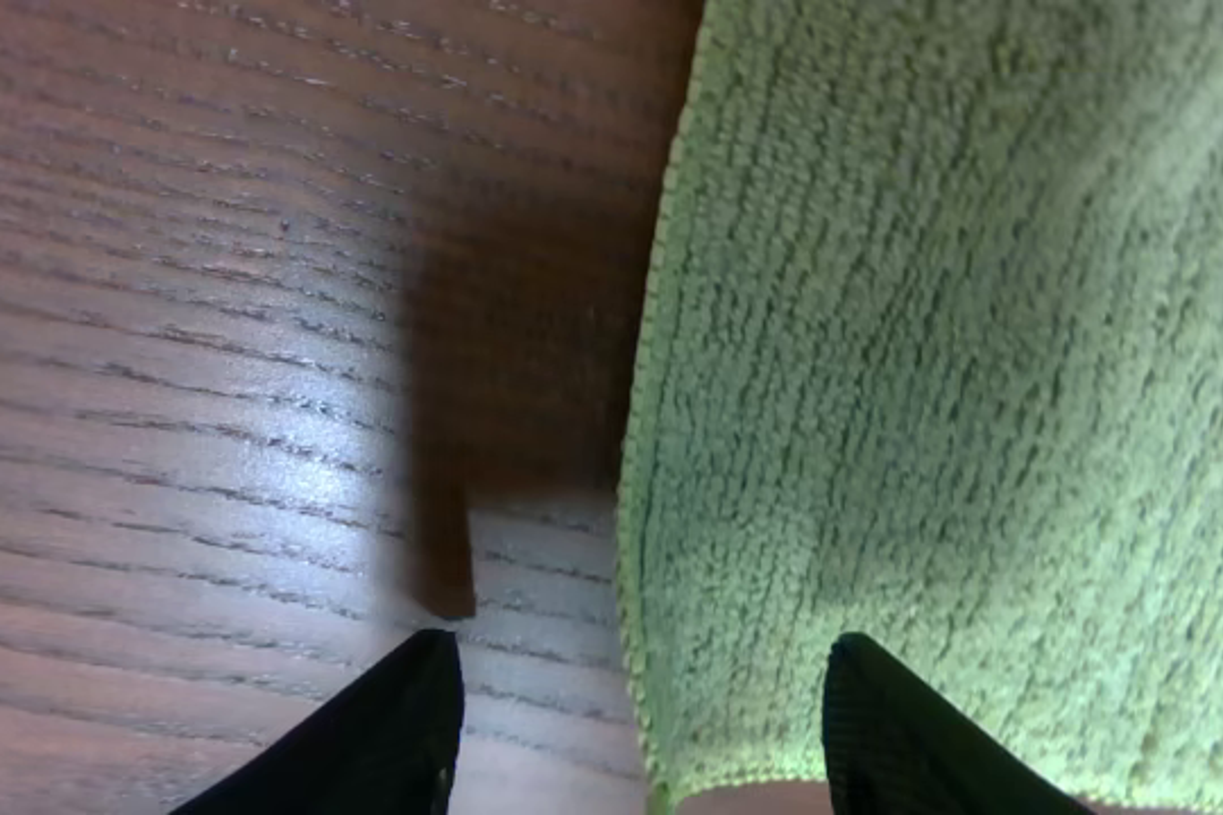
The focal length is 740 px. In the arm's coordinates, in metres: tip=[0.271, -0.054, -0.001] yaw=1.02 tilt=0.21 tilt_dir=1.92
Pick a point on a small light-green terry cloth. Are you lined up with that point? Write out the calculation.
Small light-green terry cloth: pixel (988, 449)
Where the gripper would land: (619, 626)
Error right in the image ≈ 0.053 m
Error up in the image ≈ 0.025 m
Image right, in the arm's axes = (cos(yaw), sin(yaw)) = (cos(1.02), sin(1.02)) = (0.523, 0.852)
Image up, in the arm's axes = (-sin(yaw), cos(yaw)) = (-0.852, 0.523)
Move = error right × image right + error up × image up = 0.053 × (0.523, 0.852) + 0.025 × (-0.852, 0.523) = (0.006, 0.058) m
New position = tip + move = (0.271, -0.054) + (0.006, 0.058) = (0.277, 0.004) m
Distance to move = √(0.006² + 0.058²) = 0.058 m
Lined up (within 0.02 m)? 0.058 ≥ 0.02, so no
